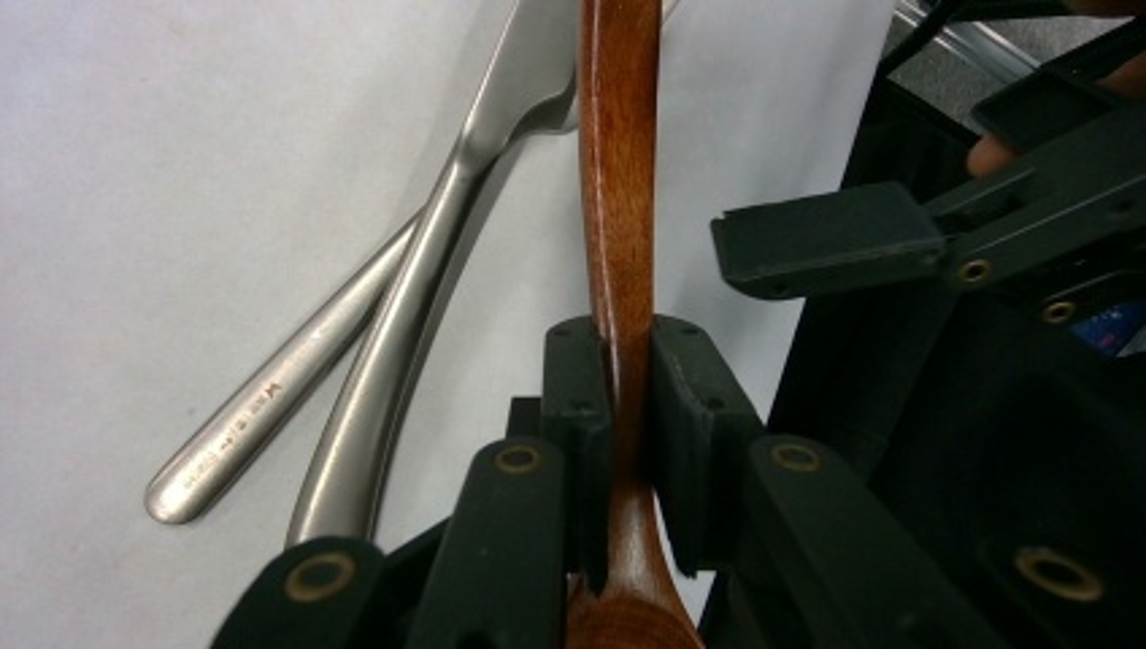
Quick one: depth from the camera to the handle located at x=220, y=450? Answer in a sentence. The distance from the camera to the handle located at x=220, y=450 is 13 centimetres.
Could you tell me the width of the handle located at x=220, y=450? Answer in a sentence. The span of the handle located at x=220, y=450 from edge to edge is 1 centimetre.
